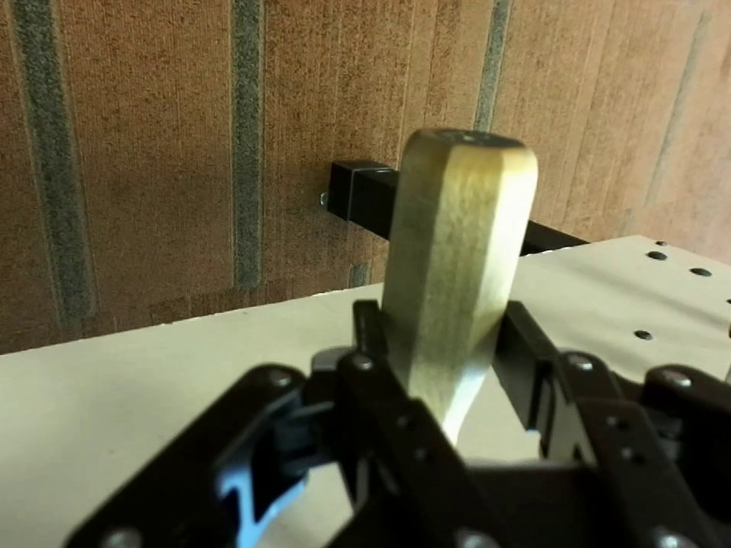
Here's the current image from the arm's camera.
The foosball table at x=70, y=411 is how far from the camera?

0.311 metres

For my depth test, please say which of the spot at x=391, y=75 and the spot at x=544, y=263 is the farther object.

The spot at x=391, y=75

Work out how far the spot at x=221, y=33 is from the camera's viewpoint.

0.905 metres

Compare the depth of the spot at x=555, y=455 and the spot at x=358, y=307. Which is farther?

The spot at x=358, y=307

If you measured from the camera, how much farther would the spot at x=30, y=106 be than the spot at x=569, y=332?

0.284 metres

